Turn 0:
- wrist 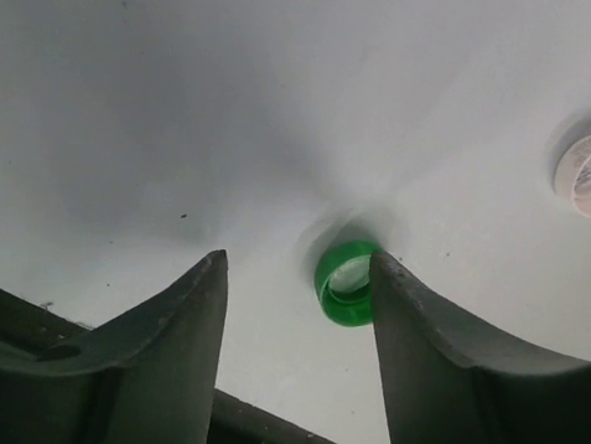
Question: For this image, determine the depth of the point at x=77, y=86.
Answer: 126 mm

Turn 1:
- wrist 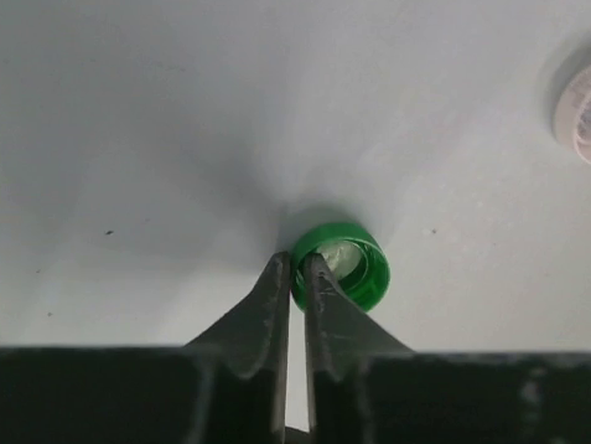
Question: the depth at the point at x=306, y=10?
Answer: 116 mm

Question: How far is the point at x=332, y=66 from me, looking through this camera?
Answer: 124 mm

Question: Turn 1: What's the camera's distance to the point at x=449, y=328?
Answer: 180 mm

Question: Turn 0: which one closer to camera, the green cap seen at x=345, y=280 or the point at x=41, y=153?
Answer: the point at x=41, y=153

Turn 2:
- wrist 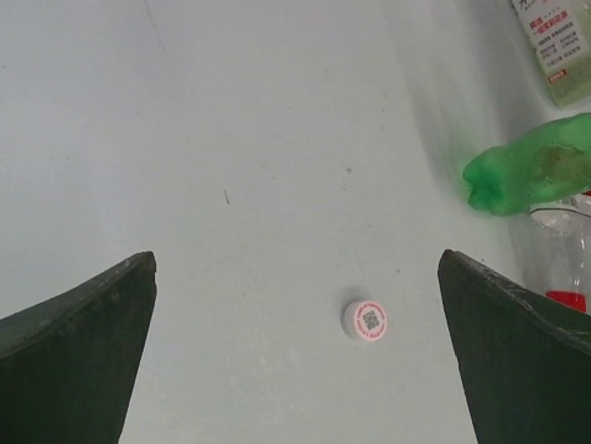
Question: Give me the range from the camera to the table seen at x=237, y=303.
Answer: 314 mm

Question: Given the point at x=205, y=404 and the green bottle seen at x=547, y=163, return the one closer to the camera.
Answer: the point at x=205, y=404

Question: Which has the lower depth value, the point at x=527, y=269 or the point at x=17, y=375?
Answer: the point at x=17, y=375

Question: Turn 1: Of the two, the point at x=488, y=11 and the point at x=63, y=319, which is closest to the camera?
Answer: the point at x=488, y=11

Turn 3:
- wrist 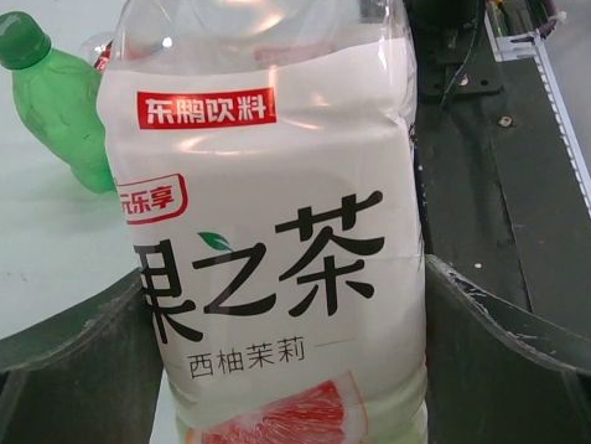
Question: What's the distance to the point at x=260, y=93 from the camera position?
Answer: 98 mm

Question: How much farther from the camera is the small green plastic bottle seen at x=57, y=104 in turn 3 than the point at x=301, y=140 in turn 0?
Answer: 162 mm

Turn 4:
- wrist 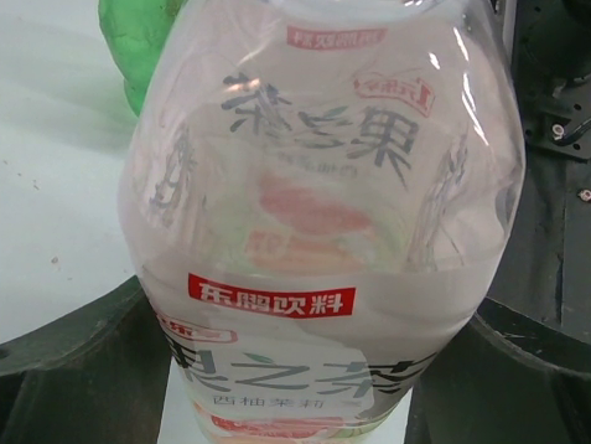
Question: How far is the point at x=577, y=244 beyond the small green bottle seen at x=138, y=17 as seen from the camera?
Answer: 93 mm

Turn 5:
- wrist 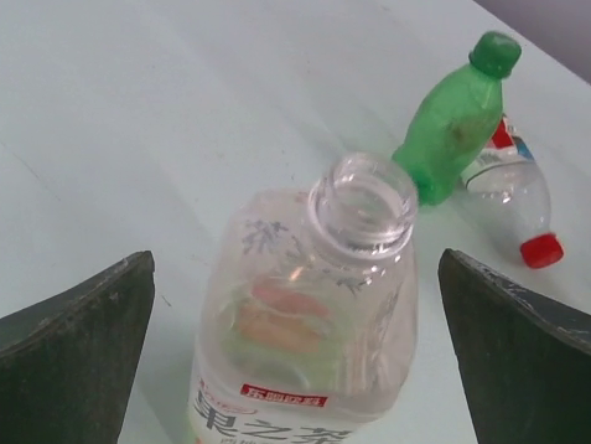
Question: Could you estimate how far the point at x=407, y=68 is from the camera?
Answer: 568 mm

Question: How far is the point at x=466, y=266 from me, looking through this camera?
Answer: 133 mm

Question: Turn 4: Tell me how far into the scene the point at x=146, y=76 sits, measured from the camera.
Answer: 298 mm

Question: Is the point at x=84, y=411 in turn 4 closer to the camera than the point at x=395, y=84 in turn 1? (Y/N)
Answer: Y

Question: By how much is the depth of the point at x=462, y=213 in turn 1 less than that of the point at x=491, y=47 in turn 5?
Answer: 167 mm

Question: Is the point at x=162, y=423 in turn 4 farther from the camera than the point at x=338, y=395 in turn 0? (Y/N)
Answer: Y

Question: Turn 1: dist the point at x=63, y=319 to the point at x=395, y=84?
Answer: 119 mm

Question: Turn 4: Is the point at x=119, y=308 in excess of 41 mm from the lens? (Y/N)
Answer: Y

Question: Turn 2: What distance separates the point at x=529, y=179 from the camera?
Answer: 367 mm

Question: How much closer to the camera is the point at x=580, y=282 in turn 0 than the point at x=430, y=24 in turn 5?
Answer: 437 mm

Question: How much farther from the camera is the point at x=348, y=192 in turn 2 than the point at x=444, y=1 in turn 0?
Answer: 235 mm

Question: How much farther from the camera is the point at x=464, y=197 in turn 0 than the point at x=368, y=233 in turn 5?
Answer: 35 mm

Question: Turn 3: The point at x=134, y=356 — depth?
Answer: 110 mm

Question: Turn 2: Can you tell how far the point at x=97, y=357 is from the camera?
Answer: 109 mm

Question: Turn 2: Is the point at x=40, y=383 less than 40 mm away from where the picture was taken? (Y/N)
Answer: N

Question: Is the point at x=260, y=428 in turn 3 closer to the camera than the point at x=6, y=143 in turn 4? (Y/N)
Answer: Y

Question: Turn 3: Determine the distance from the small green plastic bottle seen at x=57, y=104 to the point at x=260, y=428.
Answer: 270 mm

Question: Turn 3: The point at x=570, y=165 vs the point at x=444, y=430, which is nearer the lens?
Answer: the point at x=444, y=430

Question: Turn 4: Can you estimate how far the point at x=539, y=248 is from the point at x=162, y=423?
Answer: 284 mm

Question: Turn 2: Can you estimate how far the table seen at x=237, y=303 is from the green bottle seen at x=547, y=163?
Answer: 245 mm

